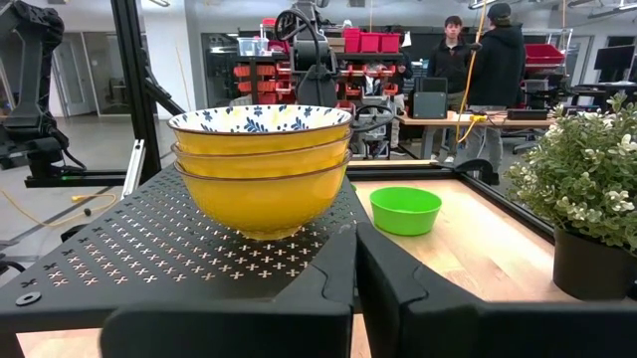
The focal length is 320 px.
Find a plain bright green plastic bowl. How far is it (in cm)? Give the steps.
Pixel: (405, 223)
Opposite edges: (372, 211), (438, 211)
Apparent size = 438 - 372 = 66 px
Real size ≈ 10.6 cm
Depth = focal length × real size / apparent size = 320 × 10.6 / 66 = 51.4 cm
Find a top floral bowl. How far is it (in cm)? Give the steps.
Pixel: (213, 132)
Opposite edges: (176, 134), (349, 123)
Apparent size = √((349 - 176)² + (134 - 123)²) = 173 px
Real size ≈ 10.0 cm
Depth = focal length × real size / apparent size = 320 × 10.0 / 173 = 18.5 cm
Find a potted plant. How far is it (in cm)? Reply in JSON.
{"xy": [573, 180], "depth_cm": 32.4}
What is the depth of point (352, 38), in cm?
283.3
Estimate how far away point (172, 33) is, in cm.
439.2
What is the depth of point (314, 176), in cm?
19.0
